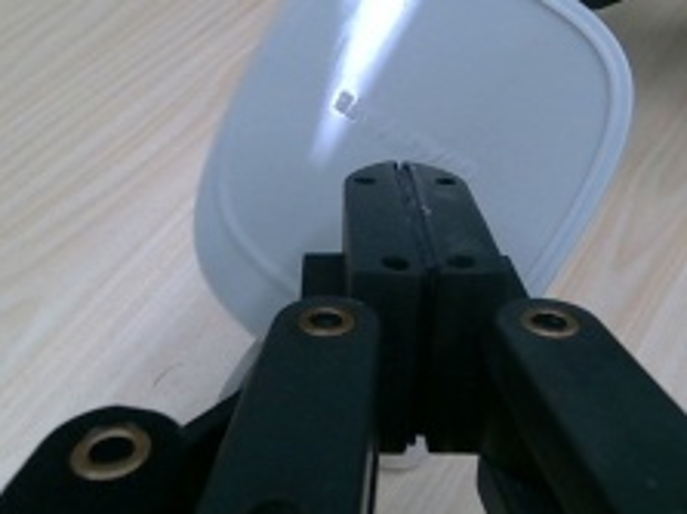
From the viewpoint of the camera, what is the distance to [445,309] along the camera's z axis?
84 mm

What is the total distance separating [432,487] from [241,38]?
238 millimetres

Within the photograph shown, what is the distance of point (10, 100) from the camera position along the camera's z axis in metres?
0.311

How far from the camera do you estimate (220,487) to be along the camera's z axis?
2.16 inches

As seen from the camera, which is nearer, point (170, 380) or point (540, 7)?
point (540, 7)

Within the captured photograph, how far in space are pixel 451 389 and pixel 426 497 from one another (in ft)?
0.517

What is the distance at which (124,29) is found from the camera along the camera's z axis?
34.2 centimetres

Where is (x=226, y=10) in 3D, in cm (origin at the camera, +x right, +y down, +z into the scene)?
(-6.3, -13.3, 35.5)

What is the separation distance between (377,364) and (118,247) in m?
0.224

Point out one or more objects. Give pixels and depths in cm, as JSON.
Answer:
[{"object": "lid", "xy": [426, 115], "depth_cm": 14.1}]

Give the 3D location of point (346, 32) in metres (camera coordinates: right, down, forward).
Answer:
(0.001, -0.050, 0.145)

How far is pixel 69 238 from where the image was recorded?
10.79 inches

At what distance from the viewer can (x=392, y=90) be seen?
0.143 m

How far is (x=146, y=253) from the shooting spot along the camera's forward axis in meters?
0.272

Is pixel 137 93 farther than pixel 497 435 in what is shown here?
Yes

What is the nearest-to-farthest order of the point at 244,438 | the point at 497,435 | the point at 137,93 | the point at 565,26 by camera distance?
the point at 244,438 < the point at 497,435 < the point at 565,26 < the point at 137,93

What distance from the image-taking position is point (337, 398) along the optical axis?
2.56 inches

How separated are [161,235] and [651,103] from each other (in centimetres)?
25.3
